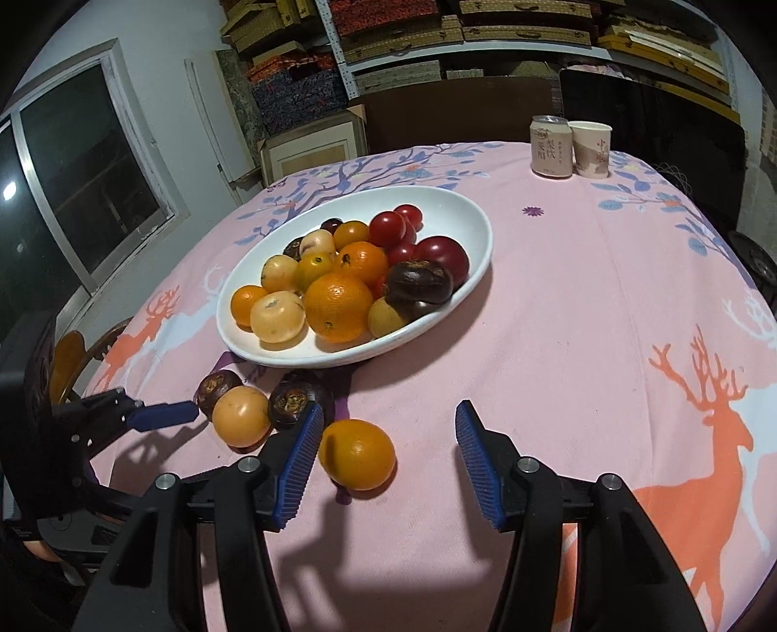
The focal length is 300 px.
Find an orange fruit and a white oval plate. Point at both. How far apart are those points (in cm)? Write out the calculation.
Orange fruit: at (338, 301), depth ≈ 18.1 cm
White oval plate: at (454, 216), depth ≈ 27.0 cm
Difference across the image ≈ 13.2 cm
Depth difference = 27.0 - 18.1 = 8.9 cm
Straight-line distance = sqrt(difference across the image^2 + depth difference^2) = sqrt(13.2^2 + 8.9^2) = 15.9 cm
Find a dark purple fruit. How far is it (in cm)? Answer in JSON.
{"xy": [222, 380], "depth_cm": 20.1}
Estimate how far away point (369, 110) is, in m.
1.083
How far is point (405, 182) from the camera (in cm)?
42.5
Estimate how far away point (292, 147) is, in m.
1.261
